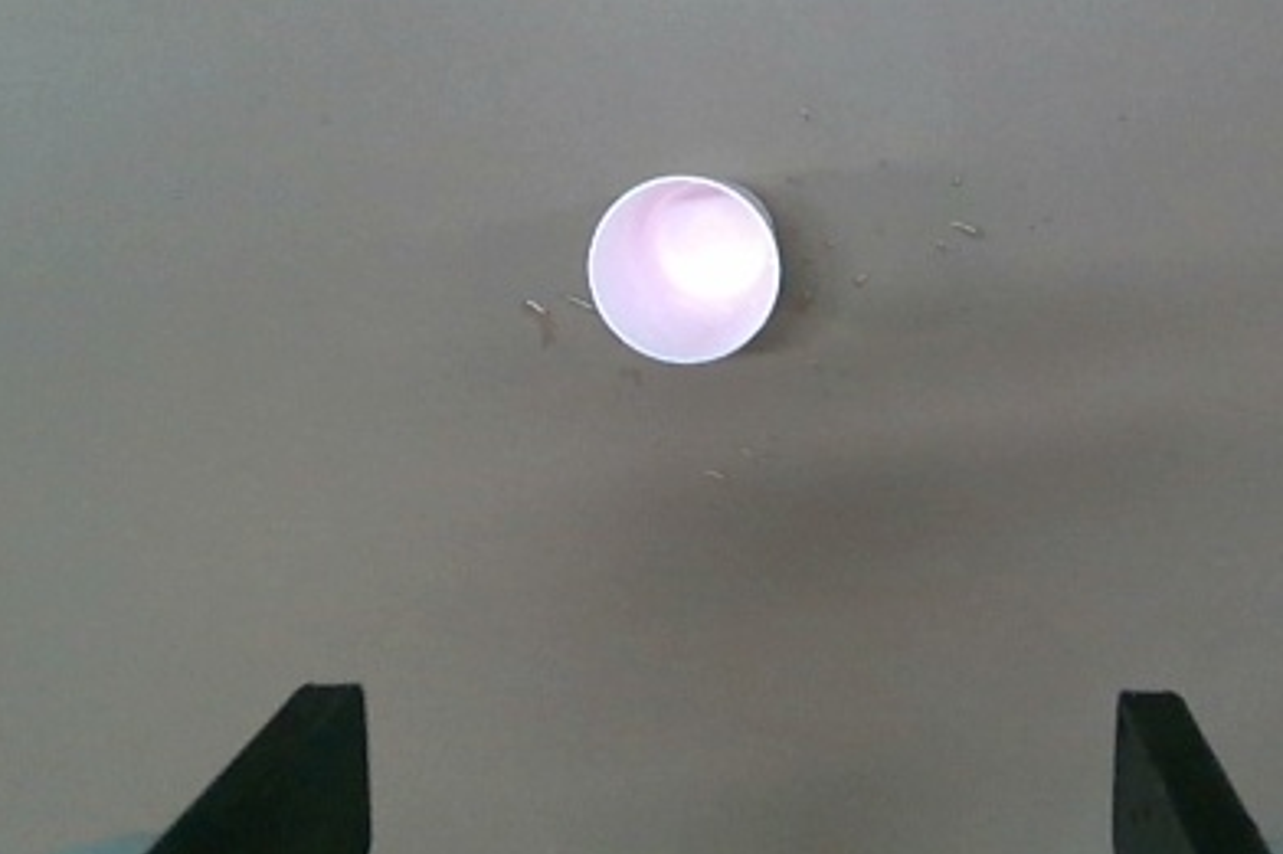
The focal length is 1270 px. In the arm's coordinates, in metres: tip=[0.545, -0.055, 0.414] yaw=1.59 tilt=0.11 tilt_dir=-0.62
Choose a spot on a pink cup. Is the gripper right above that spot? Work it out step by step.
Pink cup: pixel (682, 260)
Where the gripper would land: (868, 210)
Gap right in the picture ≈ -0.082 m
Gap up in the picture ≈ -0.018 m
Picture right, in the arm's axes = (cos(yaw), sin(yaw)) = (cos(1.59), sin(1.59)) = (-0.019, 1.000)
Picture up, in the arm's axes = (-sin(yaw), cos(yaw)) = (-1.000, -0.019)
Move = gap right × picture right + gap up × picture up = -0.082 × (-0.019, 1.000) + (-0.018) × (-1.000, -0.019) = (0.020, -0.082) m
Goal = tip + move = (0.545, -0.055) + (0.020, -0.082) = (0.565, -0.137) m
Length of the move = √(0.020² + (-0.082)²) = 0.084 m
Lined up (within 0.02 m)? 0.084 ≥ 0.02, so no
